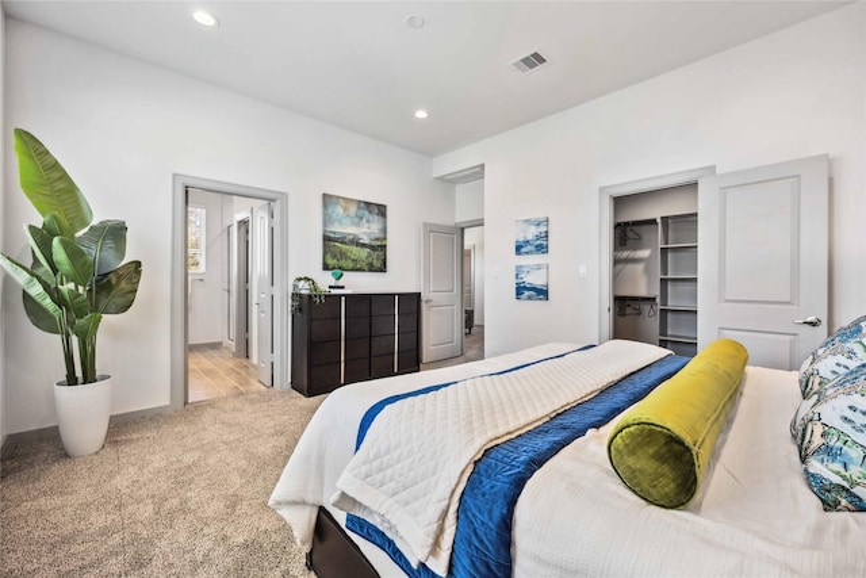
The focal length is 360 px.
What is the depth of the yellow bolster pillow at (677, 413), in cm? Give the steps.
Edges: (727, 338), (653, 505)
Actual size: about 38.8 cm
Size in the image = sqrt((727 - 653)^2 + (505 - 338)^2) = 183 px
Distance from the camera = focal length * actual size / size in the image = 360 * 38.8 / 183 = 76.3 cm
